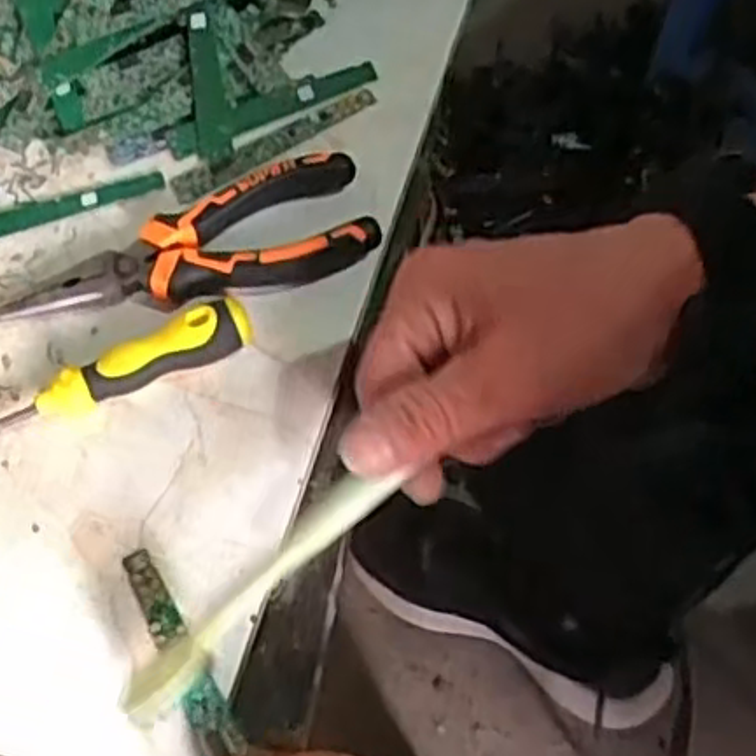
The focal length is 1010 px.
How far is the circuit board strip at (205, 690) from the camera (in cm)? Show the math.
Edge pixels: (133, 550), (226, 755)
Actual span ~ 7.8 cm
Apparent span = sqrt((226 - 133)**2 + (755 - 550)**2) = 225 px
Distance = focal length * actual span / apparent span = 1010 * 7.8 / 225 = 35.0 cm
